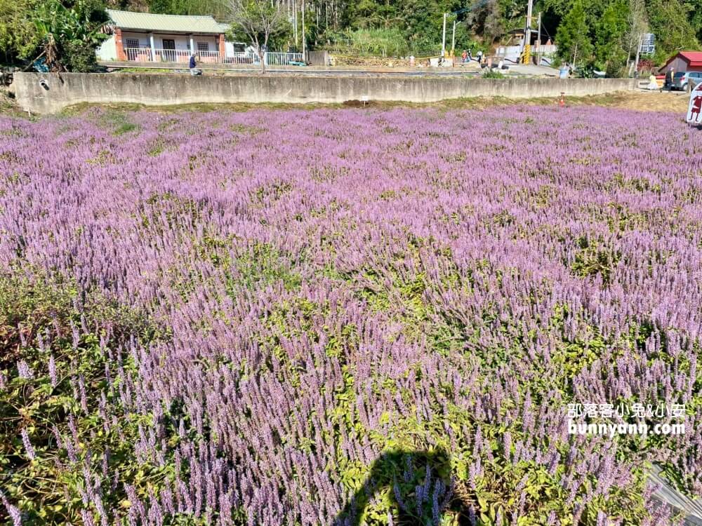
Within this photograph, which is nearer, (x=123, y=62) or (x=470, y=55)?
(x=123, y=62)

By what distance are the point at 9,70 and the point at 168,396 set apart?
25.4 metres

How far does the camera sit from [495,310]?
126 inches

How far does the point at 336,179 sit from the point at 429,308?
401cm

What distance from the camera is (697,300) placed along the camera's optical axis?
9.59 ft

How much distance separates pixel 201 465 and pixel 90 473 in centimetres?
46

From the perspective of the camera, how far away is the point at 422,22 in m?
68.0

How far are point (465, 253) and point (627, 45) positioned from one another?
189 ft

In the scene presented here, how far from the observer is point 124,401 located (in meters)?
2.30

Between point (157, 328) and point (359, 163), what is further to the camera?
point (359, 163)

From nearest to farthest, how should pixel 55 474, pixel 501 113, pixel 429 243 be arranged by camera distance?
pixel 55 474 → pixel 429 243 → pixel 501 113

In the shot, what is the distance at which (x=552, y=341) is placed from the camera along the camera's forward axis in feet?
8.87

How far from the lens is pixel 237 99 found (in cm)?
2041

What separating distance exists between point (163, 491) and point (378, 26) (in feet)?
255

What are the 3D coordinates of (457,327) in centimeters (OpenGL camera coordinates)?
(76, -47, -316)

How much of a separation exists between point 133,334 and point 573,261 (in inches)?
144

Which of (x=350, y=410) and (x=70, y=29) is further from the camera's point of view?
(x=70, y=29)

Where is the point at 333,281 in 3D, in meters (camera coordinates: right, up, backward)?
(-0.15, -0.16, -3.81)

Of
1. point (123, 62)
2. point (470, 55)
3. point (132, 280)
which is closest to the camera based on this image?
point (132, 280)

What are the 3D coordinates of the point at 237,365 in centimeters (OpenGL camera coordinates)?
(-69, -62, -267)

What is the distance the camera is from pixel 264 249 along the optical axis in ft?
14.3

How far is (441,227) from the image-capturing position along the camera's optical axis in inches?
188

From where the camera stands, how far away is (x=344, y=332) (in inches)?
120
